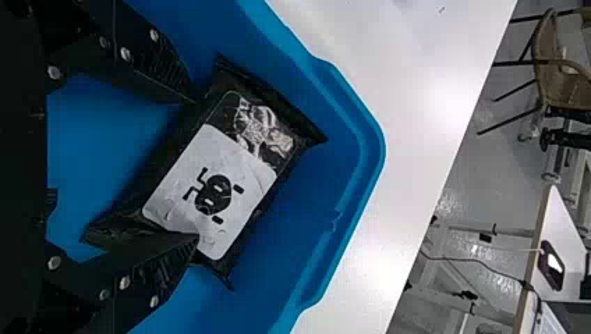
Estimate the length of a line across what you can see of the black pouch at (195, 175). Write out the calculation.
Actual size ≈ 7.7 cm
Edges: (155, 149), (259, 216)
Size in pixels = √((259 - 155)² + (216 - 149)²) = 124 px
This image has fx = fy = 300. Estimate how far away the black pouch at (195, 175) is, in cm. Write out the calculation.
Depth = focal length × actual size / size in pixels = 300 × 7.7 / 124 = 18.6 cm
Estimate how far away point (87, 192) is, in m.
0.17
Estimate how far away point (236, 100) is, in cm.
18.9
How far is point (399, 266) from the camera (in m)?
0.34
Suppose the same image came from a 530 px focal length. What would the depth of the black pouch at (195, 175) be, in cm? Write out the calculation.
Depth = focal length × actual size / size in pixels = 530 × 7.7 / 124 = 32.9 cm
